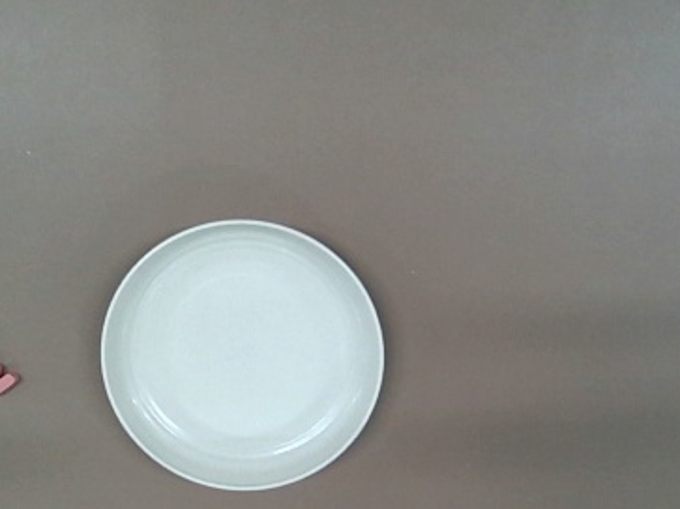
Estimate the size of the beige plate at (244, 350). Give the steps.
Real size ≈ 19.8 cm
Edges: (103, 368), (382, 342)
Size in pixels = √((382 − 103)² + (368 − 342)²) = 280 px
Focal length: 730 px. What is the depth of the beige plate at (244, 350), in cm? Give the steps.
Distance from the camera = focal length × real size / size in pixels = 730 × 19.8 / 280 = 51.6 cm
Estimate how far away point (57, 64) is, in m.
0.477
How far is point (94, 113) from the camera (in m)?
0.486
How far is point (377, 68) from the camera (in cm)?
48.3
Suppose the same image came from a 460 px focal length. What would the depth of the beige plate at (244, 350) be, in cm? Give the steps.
Distance from the camera = focal length × real size / size in pixels = 460 × 19.8 / 280 = 32.5 cm
